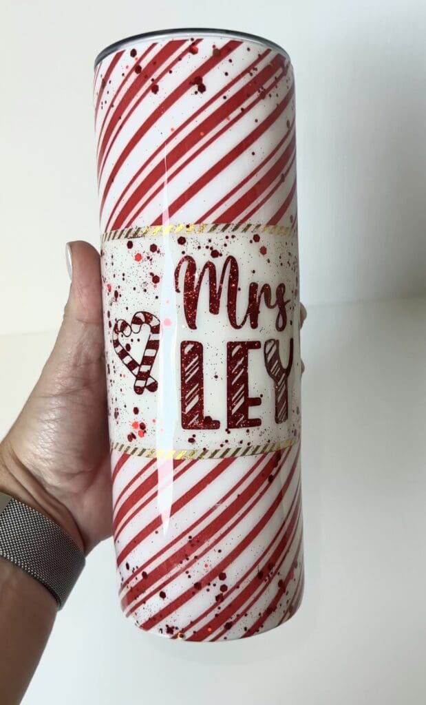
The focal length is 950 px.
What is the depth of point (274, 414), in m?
0.348
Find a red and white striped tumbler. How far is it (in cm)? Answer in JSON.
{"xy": [200, 330], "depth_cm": 33.4}
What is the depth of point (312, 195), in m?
0.447
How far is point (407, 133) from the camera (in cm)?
42.2
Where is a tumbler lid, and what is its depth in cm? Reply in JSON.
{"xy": [189, 34], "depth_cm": 32.5}
